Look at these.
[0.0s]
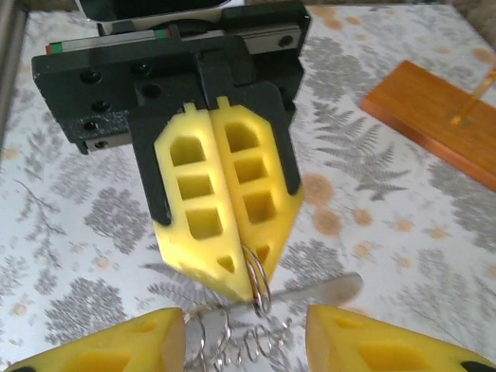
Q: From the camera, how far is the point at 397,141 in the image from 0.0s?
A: 454 millimetres
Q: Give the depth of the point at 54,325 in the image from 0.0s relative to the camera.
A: 294 millimetres
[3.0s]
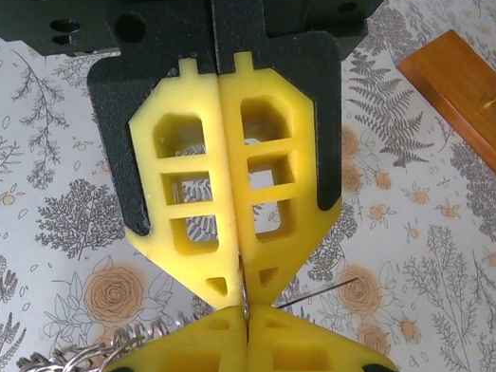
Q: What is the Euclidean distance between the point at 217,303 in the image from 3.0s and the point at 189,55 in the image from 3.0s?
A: 58 millimetres
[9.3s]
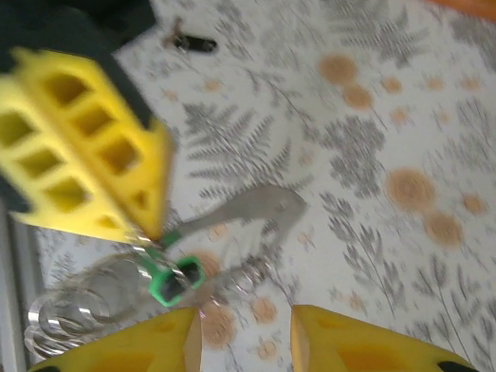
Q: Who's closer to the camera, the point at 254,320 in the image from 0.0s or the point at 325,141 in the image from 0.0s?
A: the point at 254,320 in the image from 0.0s
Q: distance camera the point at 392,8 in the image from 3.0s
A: 501 millimetres
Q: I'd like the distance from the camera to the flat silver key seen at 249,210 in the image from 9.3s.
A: 315 millimetres
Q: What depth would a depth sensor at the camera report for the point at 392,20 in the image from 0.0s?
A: 618 millimetres
